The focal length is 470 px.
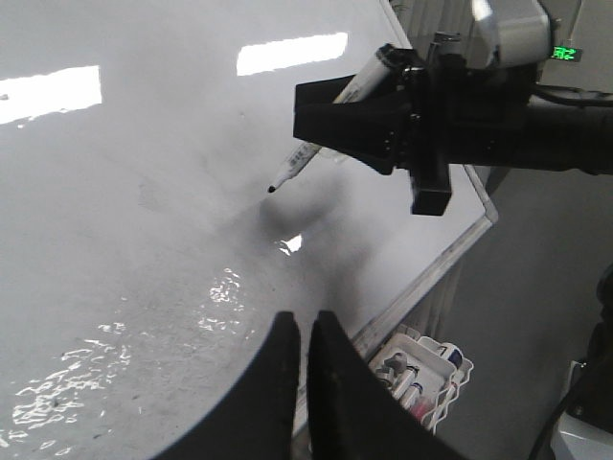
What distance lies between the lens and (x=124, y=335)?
26.7 cm

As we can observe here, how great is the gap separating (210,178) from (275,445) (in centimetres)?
29.3

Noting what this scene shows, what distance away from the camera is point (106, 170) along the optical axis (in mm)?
291

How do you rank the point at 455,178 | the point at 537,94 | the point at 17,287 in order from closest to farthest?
the point at 17,287, the point at 537,94, the point at 455,178

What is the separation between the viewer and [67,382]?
0.790 ft

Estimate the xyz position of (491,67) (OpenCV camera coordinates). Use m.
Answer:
(0.104, -0.080, 0.267)

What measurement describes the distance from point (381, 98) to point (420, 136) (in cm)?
3.4

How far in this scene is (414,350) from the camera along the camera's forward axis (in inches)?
24.29

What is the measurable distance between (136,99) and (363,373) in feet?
0.945

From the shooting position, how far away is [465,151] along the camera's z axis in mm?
300

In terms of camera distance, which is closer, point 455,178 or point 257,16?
point 257,16

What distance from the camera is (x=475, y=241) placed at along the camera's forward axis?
58.0 centimetres

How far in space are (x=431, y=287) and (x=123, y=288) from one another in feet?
1.034

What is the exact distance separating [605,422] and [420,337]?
27.7cm

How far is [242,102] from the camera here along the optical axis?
1.286 feet

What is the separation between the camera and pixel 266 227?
14.43 inches

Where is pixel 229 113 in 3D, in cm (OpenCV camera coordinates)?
(-6.2, -7.8, 37.8)

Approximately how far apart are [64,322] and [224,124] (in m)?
0.186

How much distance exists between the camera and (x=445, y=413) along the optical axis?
607mm

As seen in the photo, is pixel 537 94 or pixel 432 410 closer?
pixel 537 94

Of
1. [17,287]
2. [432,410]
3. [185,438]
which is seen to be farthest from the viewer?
[432,410]

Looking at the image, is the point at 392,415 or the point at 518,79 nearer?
the point at 392,415

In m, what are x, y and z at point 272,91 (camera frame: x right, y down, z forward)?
(-0.031, -0.106, 0.421)
